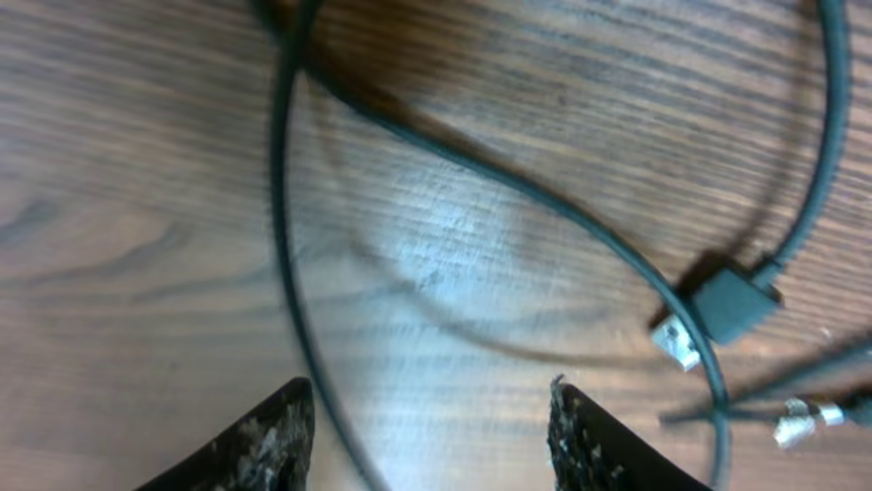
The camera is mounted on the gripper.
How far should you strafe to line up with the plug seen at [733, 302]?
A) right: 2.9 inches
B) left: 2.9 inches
A
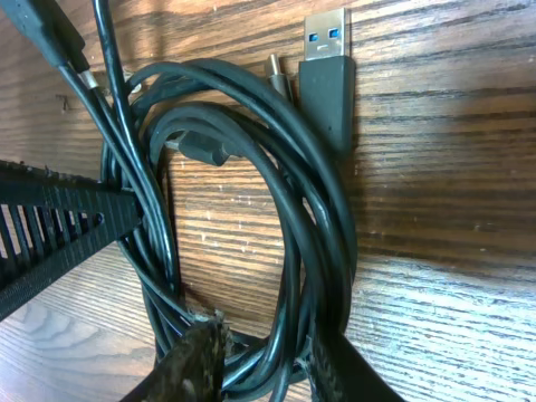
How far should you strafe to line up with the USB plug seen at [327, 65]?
Right: 0.6 inches.
